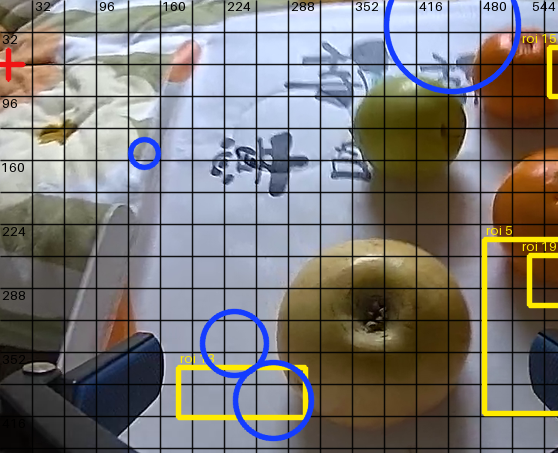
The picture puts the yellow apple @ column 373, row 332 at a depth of 185 mm.
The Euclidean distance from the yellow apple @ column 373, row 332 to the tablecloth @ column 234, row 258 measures 111 mm.
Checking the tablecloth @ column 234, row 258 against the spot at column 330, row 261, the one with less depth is the spot at column 330, row 261.
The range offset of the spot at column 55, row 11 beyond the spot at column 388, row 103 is 639 mm.
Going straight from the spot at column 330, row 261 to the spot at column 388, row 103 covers 99 mm.
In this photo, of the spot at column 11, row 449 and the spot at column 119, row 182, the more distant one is the spot at column 119, row 182.
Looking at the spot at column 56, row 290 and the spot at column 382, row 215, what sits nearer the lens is the spot at column 382, row 215.
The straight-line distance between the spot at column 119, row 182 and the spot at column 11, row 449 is 523 mm.
